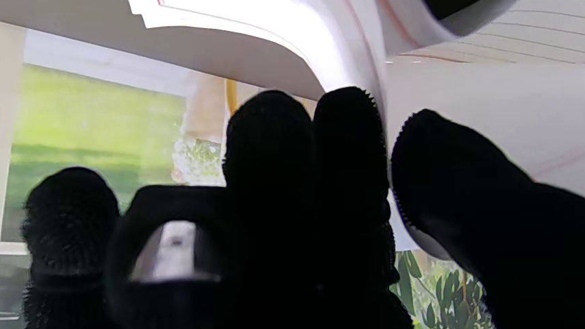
Query: nearer the camera? pixel 0,253 or pixel 216,94
Result: Pixel 0,253.
Query: Find the distance between pixel 186,49 and the camera. Roughly is fine.
Result: 36cm.
Query: Depth estimate for pixel 114,59, please. Roughly is fine.
Result: 38cm.
Query: Between pixel 124,54 and pixel 98,32, which is at greater depth?
Result: Pixel 124,54.
